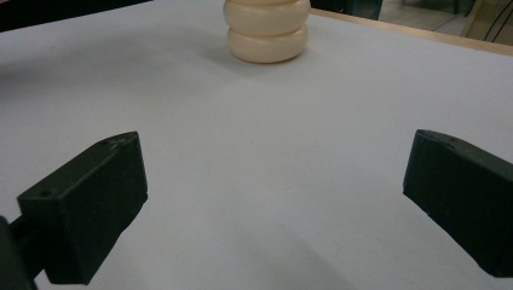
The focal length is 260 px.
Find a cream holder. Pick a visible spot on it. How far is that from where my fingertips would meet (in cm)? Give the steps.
Where the fingertips would meet: at (276, 160), depth ≈ 11.2 cm
Cream holder: at (267, 33), depth ≈ 29.0 cm
Forward = object depth - fingertip depth = 29.0 - 11.2 = 17.8 cm
Right of the fingertips ≈ 0.4 cm
Down from the fingertips ≈ -13.0 cm
Straight-line distance = √(forward² + right² + down²) = √(17.8² + 0.4² + (-13.0)²) = 22.0 cm
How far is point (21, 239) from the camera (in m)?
0.052
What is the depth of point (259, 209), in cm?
16.1
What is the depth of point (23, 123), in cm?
24.5
